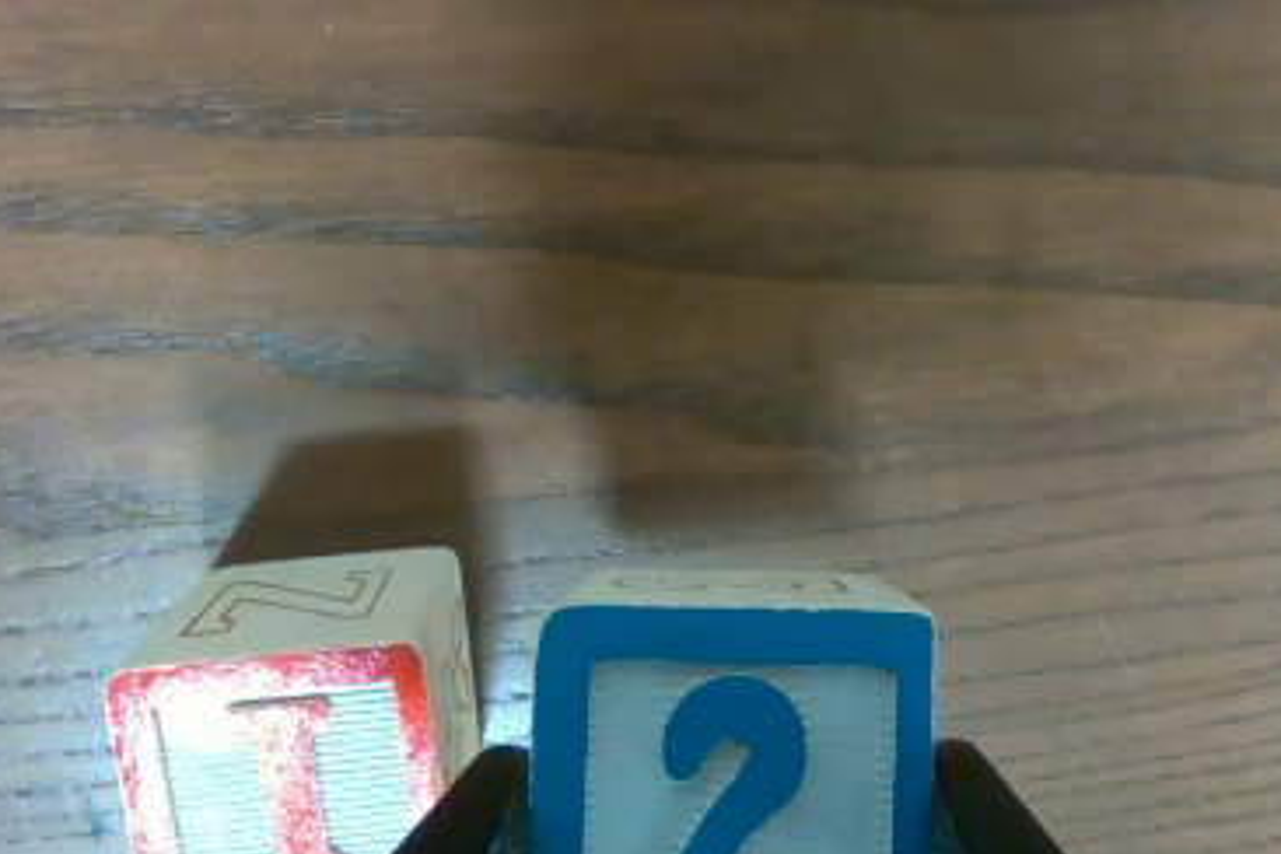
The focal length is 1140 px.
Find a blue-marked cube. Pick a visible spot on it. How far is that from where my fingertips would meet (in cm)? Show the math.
Where the fingertips would meet: pixel (702, 806), depth ≈ 9.5 cm
Blue-marked cube: pixel (733, 684), depth ≈ 8.2 cm
Forward = object depth − fingertip depth = 8.2 − 9.5 = -1.3 cm
Right of the fingertips ≈ 0.2 cm
Down from the fingertips ≈ -1.4 cm
Total distance = √(forward² + right² + down²) = √((-1.3)² + 0.2² + (-1.4)²) = 1.9 cm
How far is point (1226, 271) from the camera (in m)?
0.14
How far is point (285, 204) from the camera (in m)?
0.13
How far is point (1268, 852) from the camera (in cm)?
15.8
